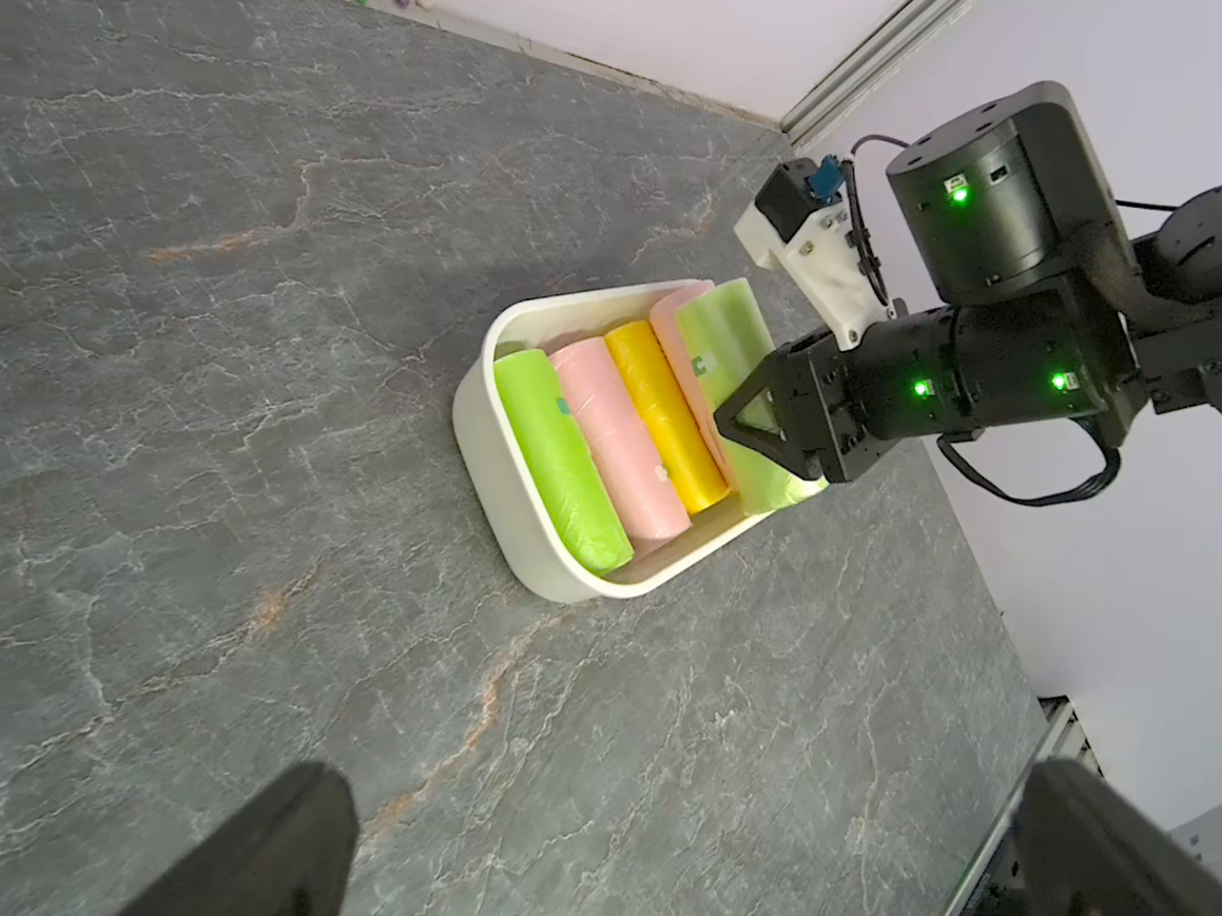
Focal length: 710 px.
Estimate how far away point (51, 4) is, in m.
0.35
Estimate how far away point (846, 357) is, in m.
0.34
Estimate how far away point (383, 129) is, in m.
0.46
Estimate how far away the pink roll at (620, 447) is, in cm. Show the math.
Physical span ~ 12.2 cm
Endpoints: (571, 344), (665, 540)
Apparent span = sqrt((665 - 571)**2 + (540 - 344)**2) = 217 px
Distance from the camera = focal length * physical span / apparent span = 710 * 12.2 / 217 = 39.9 cm
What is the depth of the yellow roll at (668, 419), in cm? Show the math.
Physical span ~ 11.8 cm
Endpoints: (623, 326), (710, 505)
Apparent span = sqrt((710 - 623)**2 + (505 - 326)**2) = 199 px
Distance from the camera = focal length * physical span / apparent span = 710 * 11.8 / 199 = 42.1 cm
